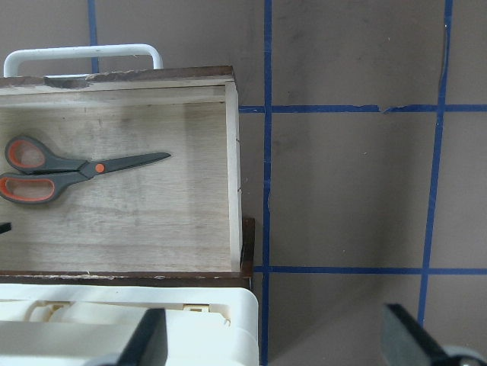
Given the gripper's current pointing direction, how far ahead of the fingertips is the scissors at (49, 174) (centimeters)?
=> 23.8 centimeters
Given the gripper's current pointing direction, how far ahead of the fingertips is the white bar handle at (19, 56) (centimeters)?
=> 22.0 centimeters
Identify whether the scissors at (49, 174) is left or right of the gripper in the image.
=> left
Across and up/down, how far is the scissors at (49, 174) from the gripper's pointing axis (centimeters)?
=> left 23.3 centimeters, up 4.3 centimeters
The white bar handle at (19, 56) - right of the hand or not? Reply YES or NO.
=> NO
